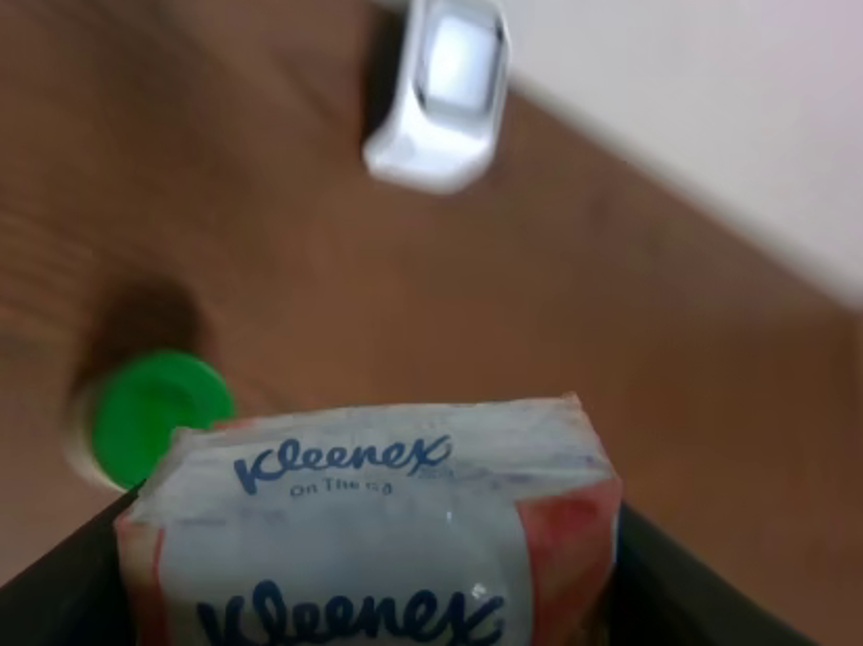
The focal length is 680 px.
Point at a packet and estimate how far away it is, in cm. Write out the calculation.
Pixel: (389, 523)
Edge pixels: (120, 544), (617, 517)
Size in pixels = √((617 - 120)² + (544 - 517)²) = 498 px
True size ≈ 5.3 cm
Depth = focal length × true size / size in pixels = 680 × 5.3 / 498 = 7.2 cm
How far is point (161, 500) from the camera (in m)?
0.074
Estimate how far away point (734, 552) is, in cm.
65.7
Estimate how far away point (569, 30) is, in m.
0.565
